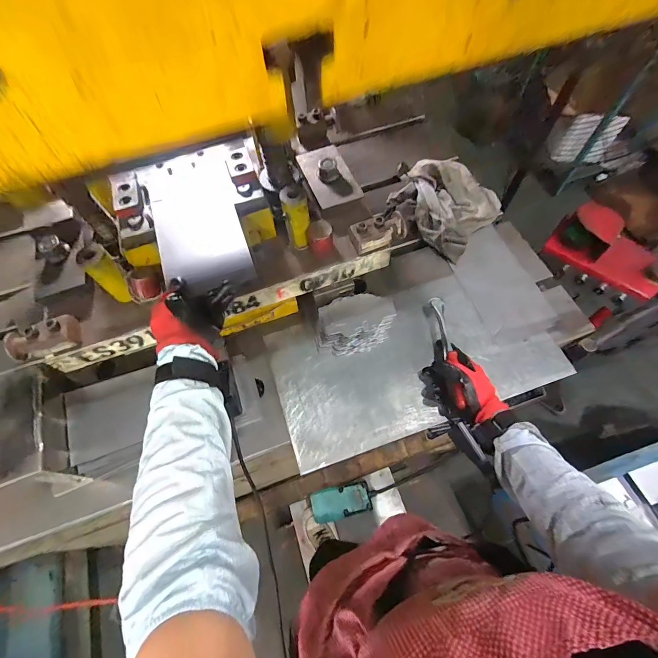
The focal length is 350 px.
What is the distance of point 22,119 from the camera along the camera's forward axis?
0.579 feet

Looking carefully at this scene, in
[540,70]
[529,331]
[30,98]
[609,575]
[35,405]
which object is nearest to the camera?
[30,98]

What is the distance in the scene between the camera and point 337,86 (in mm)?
215

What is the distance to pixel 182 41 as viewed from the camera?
17.1cm

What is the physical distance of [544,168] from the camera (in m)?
2.21

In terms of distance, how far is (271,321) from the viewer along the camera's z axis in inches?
26.30

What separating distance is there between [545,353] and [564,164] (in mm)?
2049

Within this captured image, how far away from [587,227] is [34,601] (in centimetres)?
198.6

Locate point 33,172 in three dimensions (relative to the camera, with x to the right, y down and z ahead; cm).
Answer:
(-16.7, -8.8, 19.9)

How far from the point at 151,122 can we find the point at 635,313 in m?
1.33

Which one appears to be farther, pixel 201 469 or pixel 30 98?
pixel 201 469

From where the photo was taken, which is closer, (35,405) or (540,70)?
(35,405)

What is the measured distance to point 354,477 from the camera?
1244mm

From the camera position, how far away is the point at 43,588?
114.9 cm

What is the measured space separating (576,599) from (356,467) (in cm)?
109.4

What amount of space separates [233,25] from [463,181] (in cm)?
71.4

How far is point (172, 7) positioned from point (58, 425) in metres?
0.58

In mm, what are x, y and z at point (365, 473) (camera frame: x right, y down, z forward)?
(132, 521, 1267)

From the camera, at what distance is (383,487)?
4.287ft

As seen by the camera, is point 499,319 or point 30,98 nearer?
point 30,98

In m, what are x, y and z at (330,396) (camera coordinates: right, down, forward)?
(0.003, 0.119, 0.620)

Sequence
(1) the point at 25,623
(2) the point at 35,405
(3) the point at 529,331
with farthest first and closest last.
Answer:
(1) the point at 25,623, (3) the point at 529,331, (2) the point at 35,405

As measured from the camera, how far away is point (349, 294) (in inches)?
24.94
